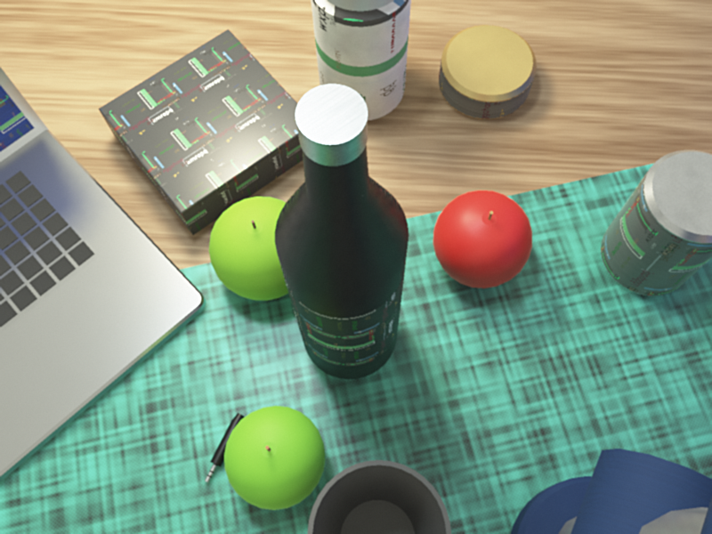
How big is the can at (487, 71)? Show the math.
Real span ≈ 8.8 cm
Endpoints: (479, 118), (495, 25)
Span in pixels = √((495 − 479)² + (118 − 25)²) = 94 px
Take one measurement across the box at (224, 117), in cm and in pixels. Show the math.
Real span ≈ 13.9 cm
Endpoints: (144, 173), (277, 81)
Span in pixels = √((277 − 144)² + (173 − 81)²) = 162 px
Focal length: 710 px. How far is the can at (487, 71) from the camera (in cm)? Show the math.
Distance = focal length × real span / span in pixels = 710 × 8.8 / 94 = 66.5 cm
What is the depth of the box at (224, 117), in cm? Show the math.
Distance = focal length × real span / span in pixels = 710 × 13.9 / 162 = 60.9 cm
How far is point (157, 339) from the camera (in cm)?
56.1
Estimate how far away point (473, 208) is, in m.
0.54
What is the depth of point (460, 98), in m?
0.63
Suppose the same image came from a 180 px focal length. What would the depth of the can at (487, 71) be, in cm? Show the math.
Distance = focal length × real span / span in pixels = 180 × 8.8 / 94 = 16.9 cm
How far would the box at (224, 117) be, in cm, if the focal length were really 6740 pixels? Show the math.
Distance = focal length × real span / span in pixels = 6740 × 13.9 / 162 = 578.3 cm
